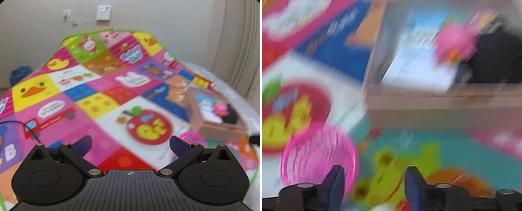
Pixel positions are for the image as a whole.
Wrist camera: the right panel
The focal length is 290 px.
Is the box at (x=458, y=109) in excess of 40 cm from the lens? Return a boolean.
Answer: false
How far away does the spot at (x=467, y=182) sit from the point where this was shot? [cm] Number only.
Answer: 27.4
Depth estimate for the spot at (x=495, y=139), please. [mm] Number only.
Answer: 304
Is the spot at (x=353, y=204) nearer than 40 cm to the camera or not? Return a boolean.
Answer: true
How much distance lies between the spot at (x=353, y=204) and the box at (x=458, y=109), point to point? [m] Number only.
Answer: 0.141
